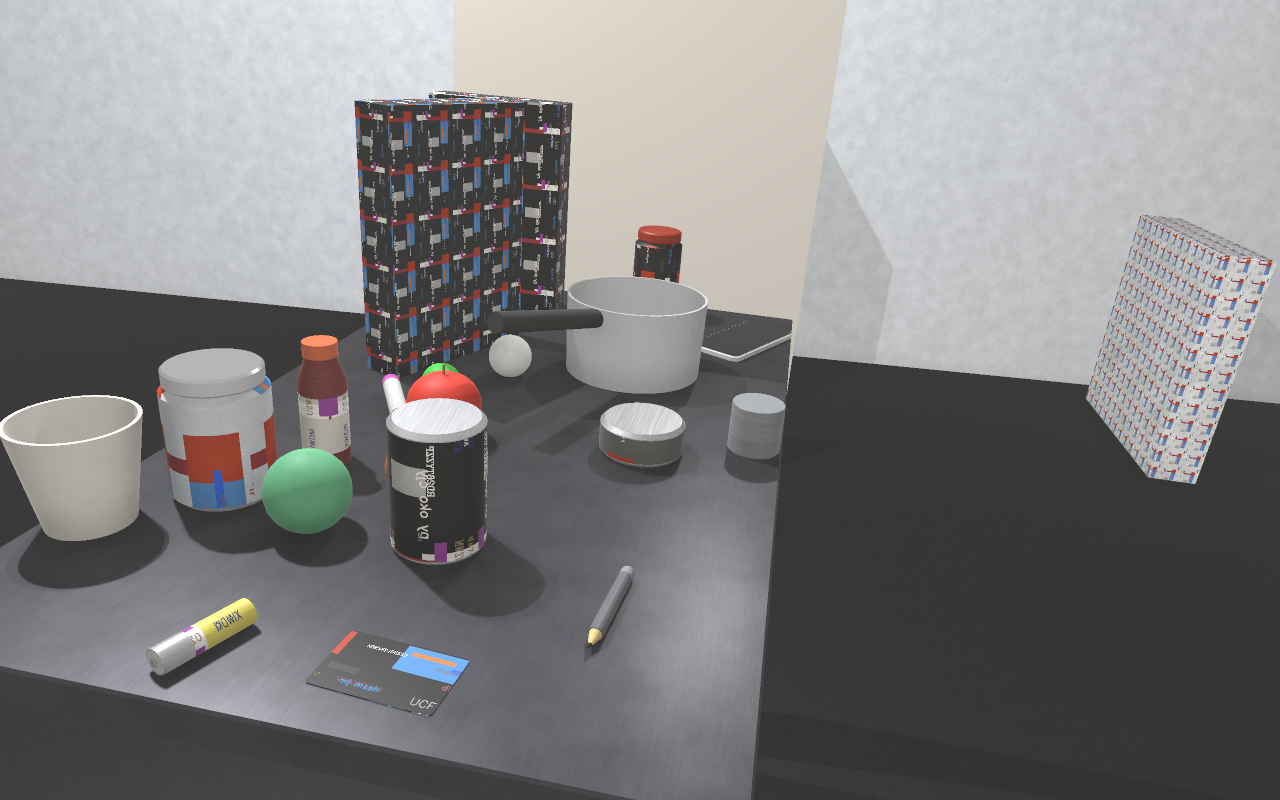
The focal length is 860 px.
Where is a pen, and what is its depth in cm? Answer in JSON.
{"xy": [610, 605], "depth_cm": 60.9}
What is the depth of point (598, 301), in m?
1.11
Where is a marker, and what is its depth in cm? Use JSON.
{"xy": [393, 392], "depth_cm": 90.5}
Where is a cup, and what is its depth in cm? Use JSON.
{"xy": [78, 472], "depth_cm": 62.1}
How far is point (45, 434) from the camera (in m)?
0.67
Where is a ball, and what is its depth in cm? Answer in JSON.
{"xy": [307, 491], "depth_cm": 64.6}
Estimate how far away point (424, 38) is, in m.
3.63
